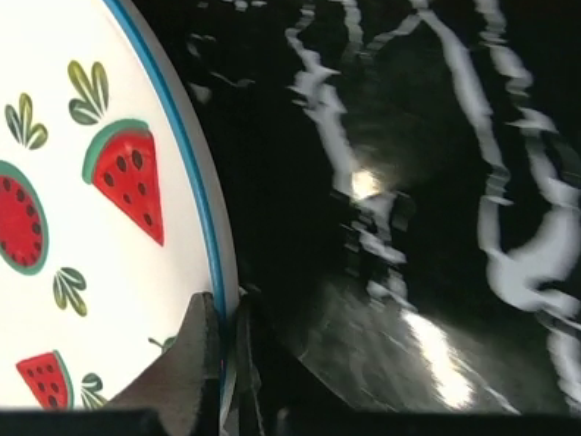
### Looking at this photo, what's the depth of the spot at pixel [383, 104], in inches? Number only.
5.8

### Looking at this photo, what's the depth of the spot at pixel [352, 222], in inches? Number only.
6.3

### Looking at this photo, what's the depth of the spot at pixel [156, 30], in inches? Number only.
6.7

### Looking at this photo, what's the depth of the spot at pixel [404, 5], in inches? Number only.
5.5

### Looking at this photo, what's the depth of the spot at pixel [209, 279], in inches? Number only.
5.6

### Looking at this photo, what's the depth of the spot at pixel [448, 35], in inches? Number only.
5.4

